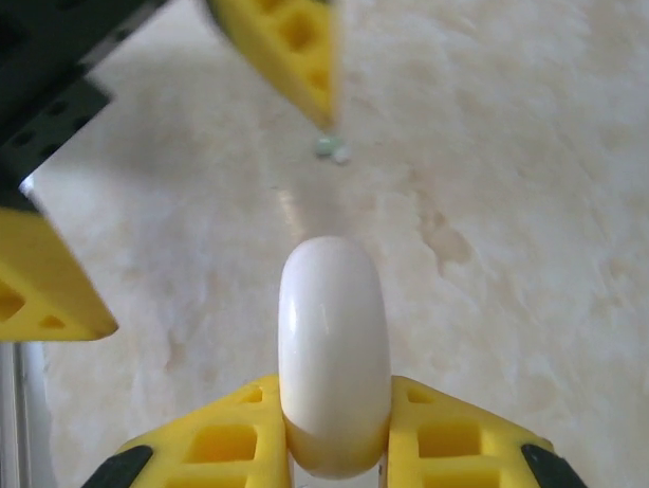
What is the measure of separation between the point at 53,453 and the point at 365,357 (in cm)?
27.3

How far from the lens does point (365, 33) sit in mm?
340

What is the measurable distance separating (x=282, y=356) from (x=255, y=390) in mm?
18

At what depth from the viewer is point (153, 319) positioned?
27.4 cm

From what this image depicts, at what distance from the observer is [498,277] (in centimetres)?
27.1

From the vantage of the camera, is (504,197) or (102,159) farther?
(102,159)

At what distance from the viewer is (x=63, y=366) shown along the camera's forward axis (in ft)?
0.877

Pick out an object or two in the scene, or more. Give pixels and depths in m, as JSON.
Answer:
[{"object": "white charging case", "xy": [334, 336], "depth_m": 0.068}]

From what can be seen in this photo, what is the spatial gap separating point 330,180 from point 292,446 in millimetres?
244

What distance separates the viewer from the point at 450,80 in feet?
1.054

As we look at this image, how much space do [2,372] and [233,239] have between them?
17.1 centimetres

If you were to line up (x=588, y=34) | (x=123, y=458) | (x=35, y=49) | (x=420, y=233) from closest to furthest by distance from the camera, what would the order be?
(x=123, y=458), (x=35, y=49), (x=420, y=233), (x=588, y=34)

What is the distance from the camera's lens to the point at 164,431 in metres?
0.069

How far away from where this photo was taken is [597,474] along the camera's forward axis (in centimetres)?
23.2

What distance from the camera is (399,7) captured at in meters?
0.347

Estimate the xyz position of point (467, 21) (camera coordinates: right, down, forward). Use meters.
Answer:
(0.118, -0.182, 0.339)

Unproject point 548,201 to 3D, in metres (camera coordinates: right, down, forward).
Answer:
(0.155, -0.029, 0.286)

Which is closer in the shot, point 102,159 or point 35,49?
point 35,49
